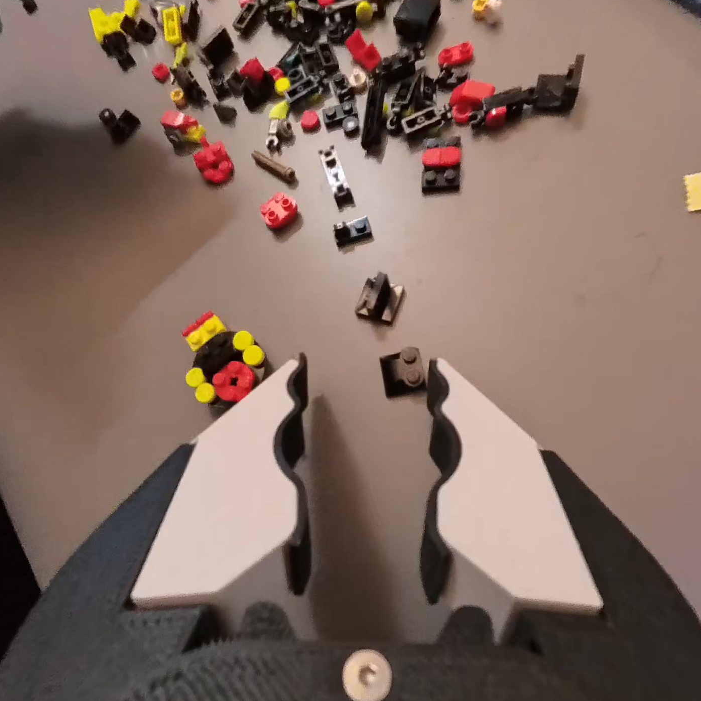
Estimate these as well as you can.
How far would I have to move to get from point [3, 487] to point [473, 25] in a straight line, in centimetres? 30 centimetres
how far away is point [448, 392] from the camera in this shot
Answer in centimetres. 11 centimetres
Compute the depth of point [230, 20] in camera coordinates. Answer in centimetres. 25 centimetres
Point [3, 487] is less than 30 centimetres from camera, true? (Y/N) Y
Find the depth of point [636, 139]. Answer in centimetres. 17 centimetres
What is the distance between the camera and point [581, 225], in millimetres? 161 millimetres
